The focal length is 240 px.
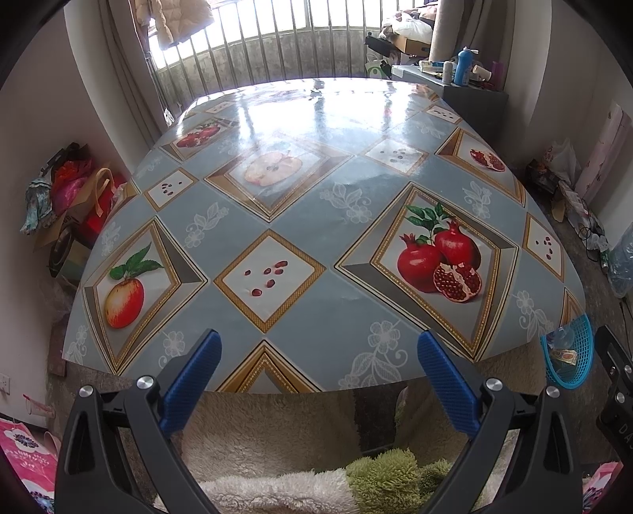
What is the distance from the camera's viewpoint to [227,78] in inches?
62.31

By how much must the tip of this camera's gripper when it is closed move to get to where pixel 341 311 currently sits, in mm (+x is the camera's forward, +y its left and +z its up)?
(31, -17, 5)

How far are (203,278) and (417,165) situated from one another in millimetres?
250

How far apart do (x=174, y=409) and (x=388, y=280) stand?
0.153m

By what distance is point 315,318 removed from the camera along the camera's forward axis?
0.528 ft

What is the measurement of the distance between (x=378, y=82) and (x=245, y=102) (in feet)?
0.986

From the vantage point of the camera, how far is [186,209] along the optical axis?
0.233m

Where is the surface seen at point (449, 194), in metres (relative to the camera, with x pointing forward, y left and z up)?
(0.216, -0.136, 0.074)

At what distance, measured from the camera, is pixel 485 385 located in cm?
6.1

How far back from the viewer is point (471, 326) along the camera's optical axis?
0.144 meters

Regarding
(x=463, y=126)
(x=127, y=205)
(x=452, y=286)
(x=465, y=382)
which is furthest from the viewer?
(x=463, y=126)

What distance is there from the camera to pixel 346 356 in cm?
14.6

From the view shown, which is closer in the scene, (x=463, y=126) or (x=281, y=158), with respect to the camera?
(x=281, y=158)

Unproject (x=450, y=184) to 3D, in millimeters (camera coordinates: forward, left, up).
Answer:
(225, -146, 89)

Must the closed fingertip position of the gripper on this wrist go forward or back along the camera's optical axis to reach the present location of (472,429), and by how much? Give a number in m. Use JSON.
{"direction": "back", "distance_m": 0.080}

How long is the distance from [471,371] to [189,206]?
276 mm

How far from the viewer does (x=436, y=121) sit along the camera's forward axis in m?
0.308

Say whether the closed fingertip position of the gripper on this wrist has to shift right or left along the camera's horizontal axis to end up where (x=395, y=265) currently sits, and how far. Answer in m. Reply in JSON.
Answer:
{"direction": "right", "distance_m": 0.060}

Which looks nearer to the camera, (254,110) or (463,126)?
(463,126)

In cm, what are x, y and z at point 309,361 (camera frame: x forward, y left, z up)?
(14.6, 0.4, -6.0)

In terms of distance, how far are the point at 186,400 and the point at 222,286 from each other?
0.117 meters

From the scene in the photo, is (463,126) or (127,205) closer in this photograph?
(127,205)

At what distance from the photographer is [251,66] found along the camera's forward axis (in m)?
1.526

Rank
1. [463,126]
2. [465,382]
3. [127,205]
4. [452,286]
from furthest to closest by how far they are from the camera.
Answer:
[463,126]
[127,205]
[452,286]
[465,382]

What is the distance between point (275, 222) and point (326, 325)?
0.103 meters

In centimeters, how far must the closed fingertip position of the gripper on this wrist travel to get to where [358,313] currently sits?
4.1

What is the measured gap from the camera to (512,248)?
0.174m
